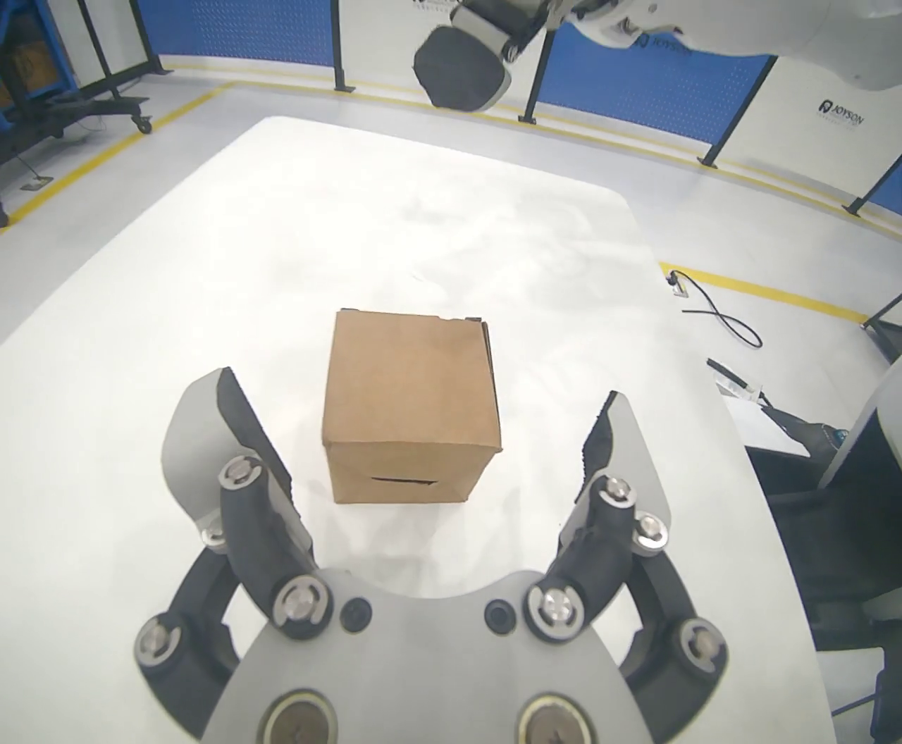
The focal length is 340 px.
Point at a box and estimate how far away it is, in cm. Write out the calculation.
Pixel: (411, 430)
Edge pixels: (325, 406), (497, 406)
Span in pixels = 497 − 325 = 172 px
Actual span ≈ 7.5 cm
Distance = focal length × actual span / span in pixels = 340 × 7.5 / 172 = 14.8 cm
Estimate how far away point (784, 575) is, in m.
0.212
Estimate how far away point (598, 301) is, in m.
0.360
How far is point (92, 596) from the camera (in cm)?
15.2
